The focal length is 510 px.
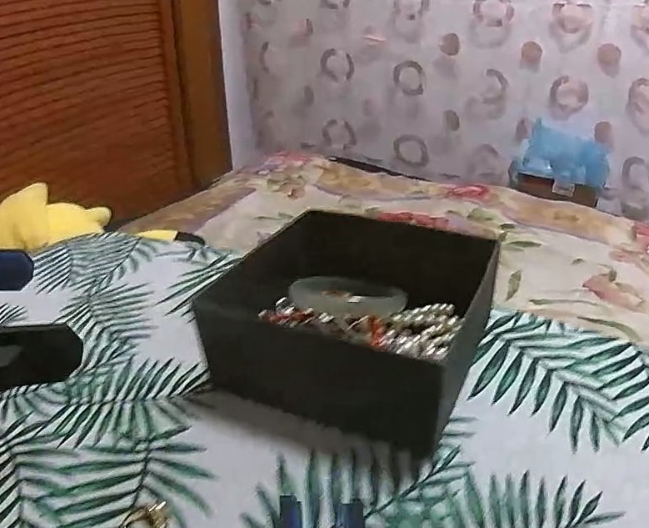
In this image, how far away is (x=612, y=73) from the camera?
5.454 ft

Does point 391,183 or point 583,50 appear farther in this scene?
point 583,50

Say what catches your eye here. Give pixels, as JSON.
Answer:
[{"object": "bangle", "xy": [346, 295]}]

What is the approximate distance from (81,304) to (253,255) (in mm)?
172

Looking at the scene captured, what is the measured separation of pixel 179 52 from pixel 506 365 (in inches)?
53.60

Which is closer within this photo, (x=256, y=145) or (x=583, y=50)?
(x=583, y=50)

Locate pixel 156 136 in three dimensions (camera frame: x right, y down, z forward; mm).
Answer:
(-452, -368, 1338)

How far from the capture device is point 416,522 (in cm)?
19.0

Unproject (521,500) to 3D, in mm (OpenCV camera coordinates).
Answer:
(87, 99, 194)

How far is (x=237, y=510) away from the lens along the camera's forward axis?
0.201 metres

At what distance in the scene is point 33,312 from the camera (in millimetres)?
371

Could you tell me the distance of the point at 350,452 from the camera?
0.227 meters

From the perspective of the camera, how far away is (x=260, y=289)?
0.978ft

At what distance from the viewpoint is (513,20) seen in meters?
1.753

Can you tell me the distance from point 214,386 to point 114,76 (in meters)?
1.148

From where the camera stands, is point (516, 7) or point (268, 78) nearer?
point (516, 7)

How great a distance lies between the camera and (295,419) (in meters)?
0.248

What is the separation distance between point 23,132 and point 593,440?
1137 millimetres
